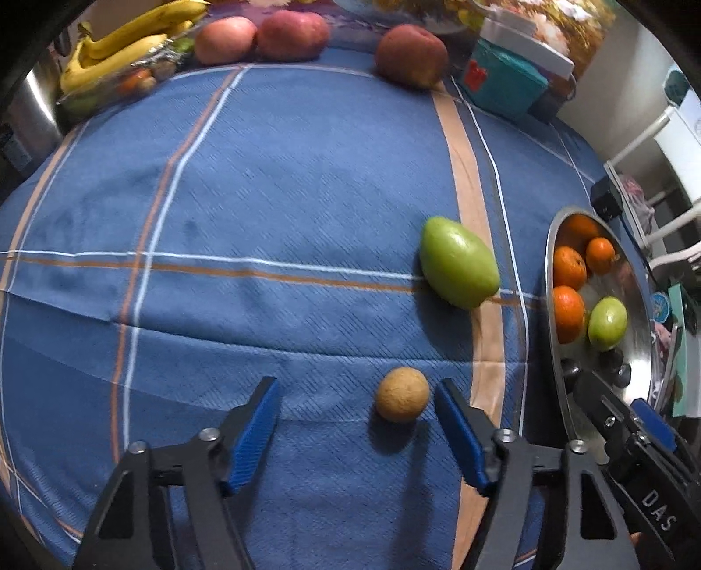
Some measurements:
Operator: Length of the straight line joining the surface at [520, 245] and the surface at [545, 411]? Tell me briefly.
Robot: I'd say 12.3 centimeters.
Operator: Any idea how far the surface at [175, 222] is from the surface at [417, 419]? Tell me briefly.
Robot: That's roughly 17.7 centimeters.
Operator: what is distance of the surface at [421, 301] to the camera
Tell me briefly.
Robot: That's 14.5 centimeters.
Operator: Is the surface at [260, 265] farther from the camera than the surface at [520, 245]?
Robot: No
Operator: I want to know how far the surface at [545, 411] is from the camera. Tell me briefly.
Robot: It's 14.5 centimeters away.
